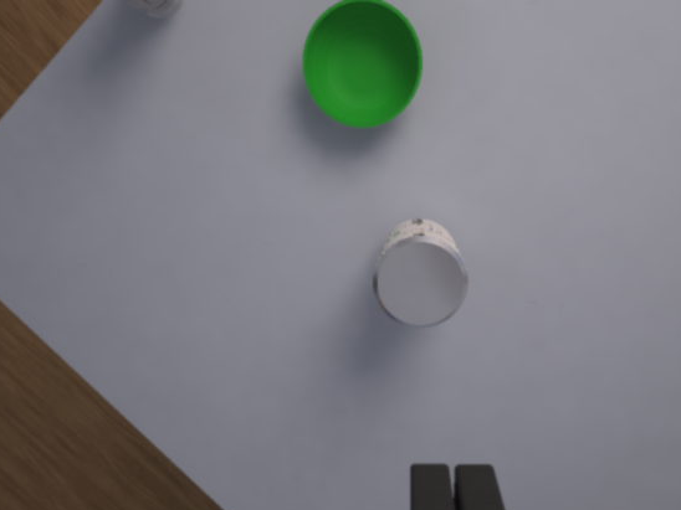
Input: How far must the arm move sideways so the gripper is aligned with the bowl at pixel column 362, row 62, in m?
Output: Left by 0.051 m.
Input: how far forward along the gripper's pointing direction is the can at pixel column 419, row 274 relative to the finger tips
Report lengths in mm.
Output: 284 mm.
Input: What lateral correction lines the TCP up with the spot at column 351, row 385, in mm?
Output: Left by 66 mm.
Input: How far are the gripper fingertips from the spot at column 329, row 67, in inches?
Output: 16.7 in.
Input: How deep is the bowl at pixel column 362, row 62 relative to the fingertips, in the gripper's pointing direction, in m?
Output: 0.391 m.
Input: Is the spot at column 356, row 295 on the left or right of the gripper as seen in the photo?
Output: Left.
